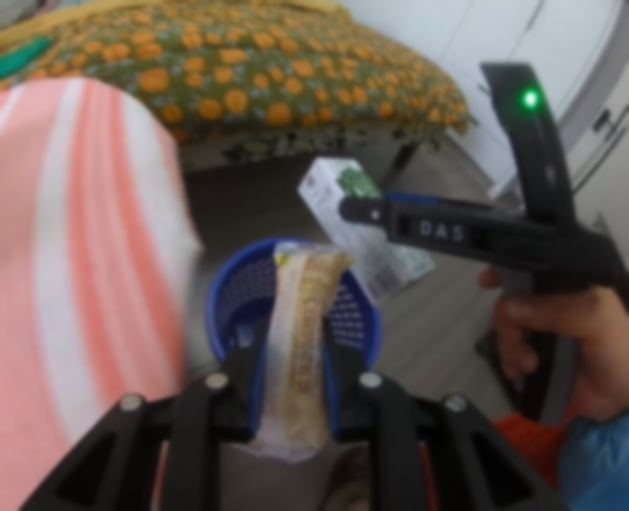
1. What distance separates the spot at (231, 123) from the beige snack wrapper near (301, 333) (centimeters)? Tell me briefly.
I'd say 44.7 centimeters.
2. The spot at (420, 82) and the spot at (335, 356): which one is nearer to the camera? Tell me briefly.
The spot at (335, 356) is in front.
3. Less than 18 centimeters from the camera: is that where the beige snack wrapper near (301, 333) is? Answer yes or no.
Yes
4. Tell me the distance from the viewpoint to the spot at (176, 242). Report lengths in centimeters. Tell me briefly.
About 14.4 centimeters.
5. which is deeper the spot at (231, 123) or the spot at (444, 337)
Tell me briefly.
The spot at (444, 337) is the farther one.
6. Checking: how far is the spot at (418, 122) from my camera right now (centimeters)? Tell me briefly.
Roughly 75.8 centimeters from the viewpoint.
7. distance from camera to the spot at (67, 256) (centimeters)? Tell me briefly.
Roughly 11.3 centimeters from the viewpoint.
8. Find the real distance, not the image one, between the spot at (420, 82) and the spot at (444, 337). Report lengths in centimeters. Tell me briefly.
About 78.9 centimeters apart.
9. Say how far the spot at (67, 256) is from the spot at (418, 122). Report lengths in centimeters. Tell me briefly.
Approximately 89.2 centimeters.
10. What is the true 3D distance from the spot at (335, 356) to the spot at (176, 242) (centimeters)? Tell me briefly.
10.7 centimeters
